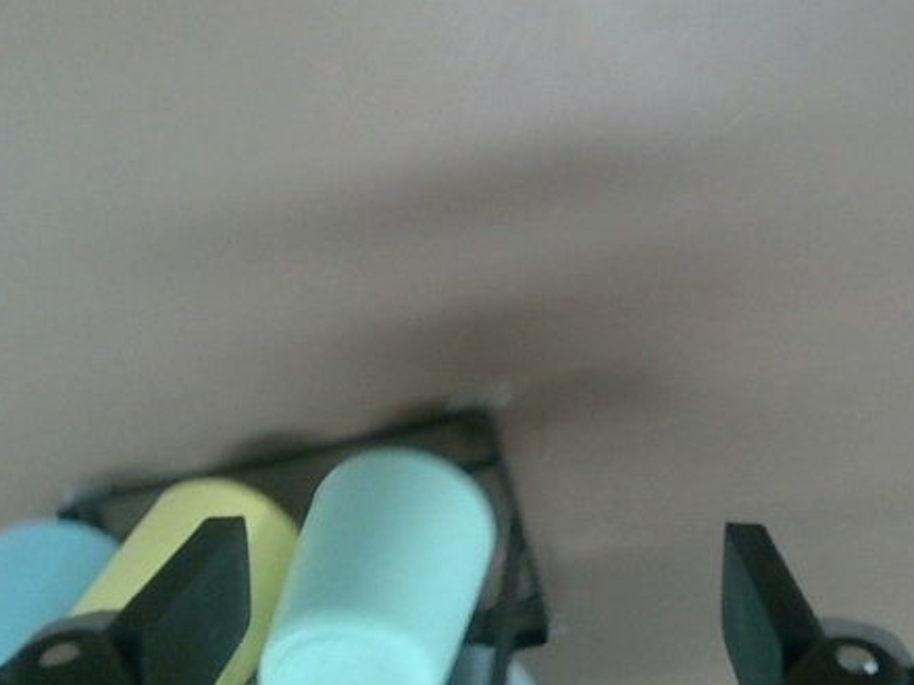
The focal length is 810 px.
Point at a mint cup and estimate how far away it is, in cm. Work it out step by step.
Location: (386, 594)
Edge pixels: (289, 574), (466, 631)
Apparent size = √((466 - 289)² + (631 - 574)²) = 186 px
Real size ≈ 6.6 cm
Depth = focal length × real size / apparent size = 810 × 6.6 / 186 = 28.7 cm
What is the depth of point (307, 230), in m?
0.39
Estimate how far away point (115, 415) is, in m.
0.41
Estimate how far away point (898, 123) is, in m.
0.37
